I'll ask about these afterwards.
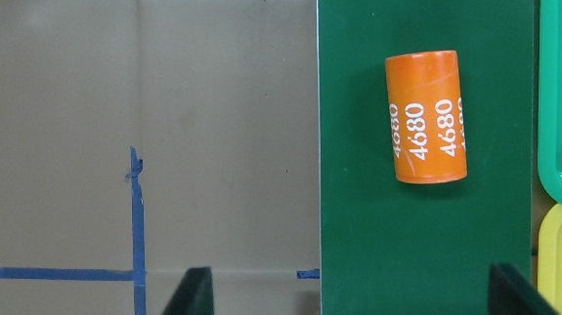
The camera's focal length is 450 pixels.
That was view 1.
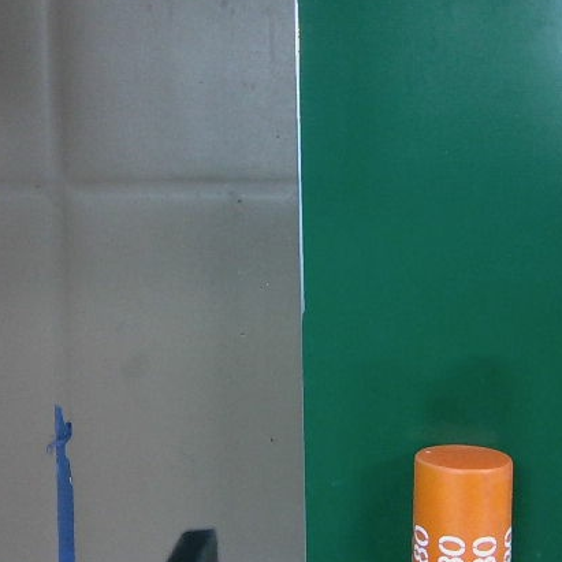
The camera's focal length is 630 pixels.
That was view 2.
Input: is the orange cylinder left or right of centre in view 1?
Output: right
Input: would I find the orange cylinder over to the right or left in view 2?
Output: right
